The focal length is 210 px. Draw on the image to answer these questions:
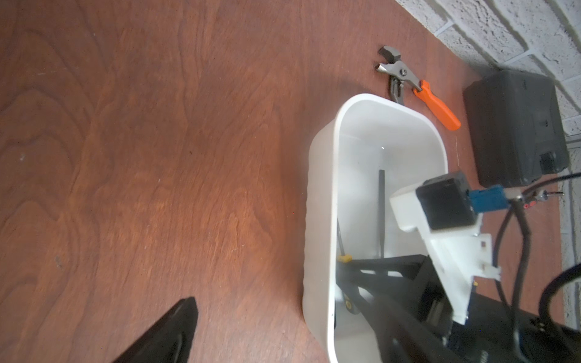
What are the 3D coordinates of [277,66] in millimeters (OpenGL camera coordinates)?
(-16, 125, -240)

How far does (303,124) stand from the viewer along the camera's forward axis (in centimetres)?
24.6

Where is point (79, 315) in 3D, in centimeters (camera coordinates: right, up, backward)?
(-15.4, -9.1, -14.6)

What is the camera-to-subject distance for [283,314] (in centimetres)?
21.3

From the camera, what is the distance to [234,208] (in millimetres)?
202

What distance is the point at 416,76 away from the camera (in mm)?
363

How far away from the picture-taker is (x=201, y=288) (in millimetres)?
182

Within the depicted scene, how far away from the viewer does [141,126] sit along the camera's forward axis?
0.576 feet

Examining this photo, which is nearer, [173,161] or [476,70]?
[173,161]

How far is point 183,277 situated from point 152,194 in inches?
2.86

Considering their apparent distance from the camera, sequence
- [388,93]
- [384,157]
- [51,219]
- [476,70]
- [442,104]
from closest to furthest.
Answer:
[51,219]
[384,157]
[388,93]
[442,104]
[476,70]

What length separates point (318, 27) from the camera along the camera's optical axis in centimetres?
27.4

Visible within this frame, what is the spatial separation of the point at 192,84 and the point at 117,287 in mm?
175

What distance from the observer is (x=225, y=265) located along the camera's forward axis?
0.633ft

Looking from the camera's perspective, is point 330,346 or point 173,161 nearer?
point 330,346

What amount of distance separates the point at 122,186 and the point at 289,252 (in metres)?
0.16

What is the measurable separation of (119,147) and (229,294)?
0.15 m

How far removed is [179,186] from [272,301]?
0.14 meters

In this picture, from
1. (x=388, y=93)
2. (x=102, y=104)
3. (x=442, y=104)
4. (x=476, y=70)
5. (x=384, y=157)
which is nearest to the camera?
(x=102, y=104)

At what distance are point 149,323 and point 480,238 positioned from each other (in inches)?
10.47

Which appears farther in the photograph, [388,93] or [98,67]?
[388,93]

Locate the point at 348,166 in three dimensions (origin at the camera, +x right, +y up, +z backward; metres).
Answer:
(0.074, 0.018, -0.265)

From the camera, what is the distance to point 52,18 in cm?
15.8
